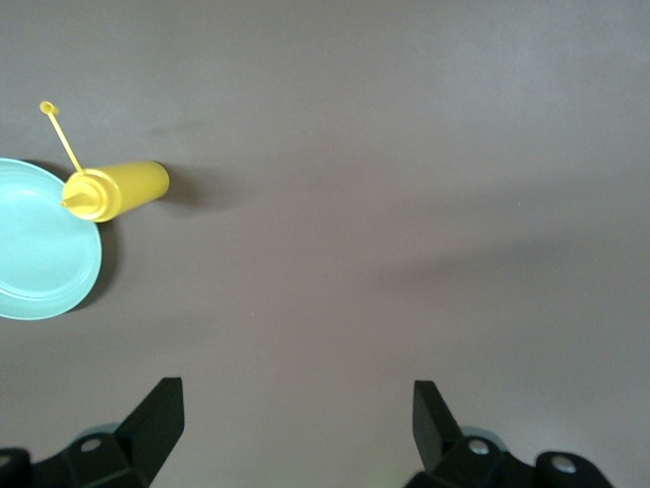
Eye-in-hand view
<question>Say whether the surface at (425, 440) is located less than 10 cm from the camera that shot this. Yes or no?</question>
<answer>No</answer>
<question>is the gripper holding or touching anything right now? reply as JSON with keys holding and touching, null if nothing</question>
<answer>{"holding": null, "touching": null}</answer>
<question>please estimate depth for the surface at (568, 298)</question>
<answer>55 cm</answer>
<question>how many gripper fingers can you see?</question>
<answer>There are two gripper fingers in view.</answer>
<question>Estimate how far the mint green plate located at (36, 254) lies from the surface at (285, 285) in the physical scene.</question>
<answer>32 cm</answer>
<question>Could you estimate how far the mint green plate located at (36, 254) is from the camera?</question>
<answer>49 cm</answer>
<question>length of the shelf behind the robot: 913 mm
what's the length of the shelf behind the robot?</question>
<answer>913 mm</answer>
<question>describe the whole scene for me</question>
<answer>A yellow squeeze bottle lies on its side at the left, with its nozzle end over the rim of a light turquoise plate that's cut off by the left edge. The rest of the plain grey surface is empty. Two black gripper fingers show at the bottom, spread apart.</answer>
